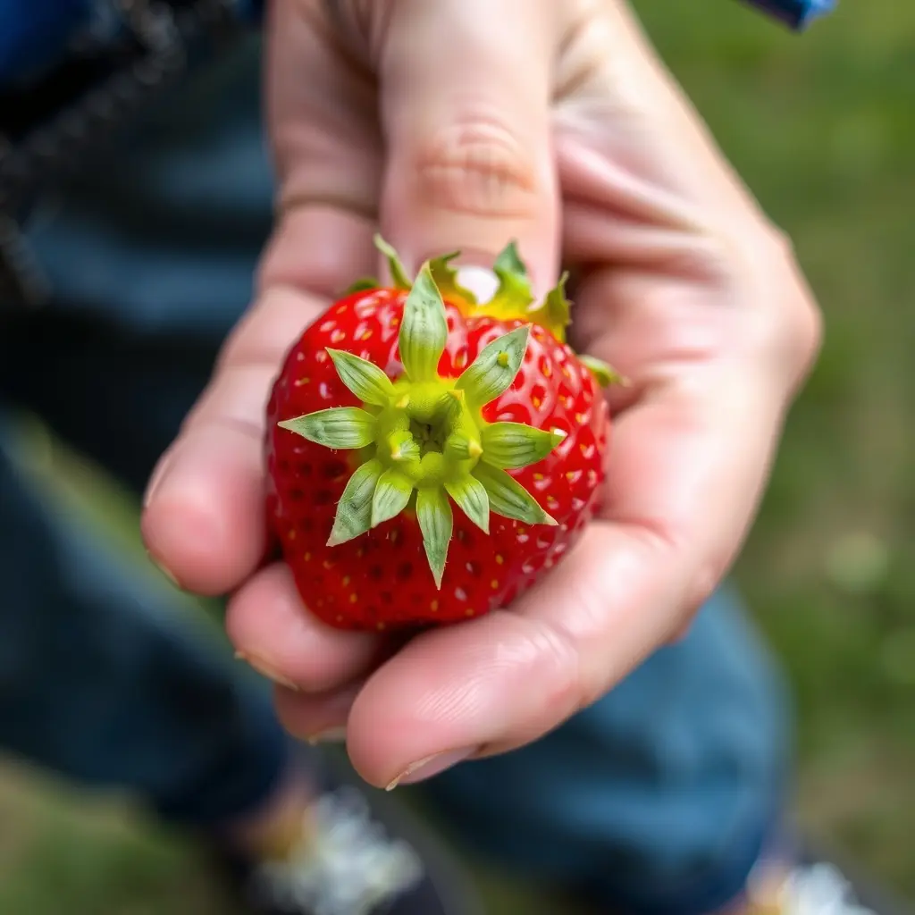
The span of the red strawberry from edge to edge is 4.1 cm.
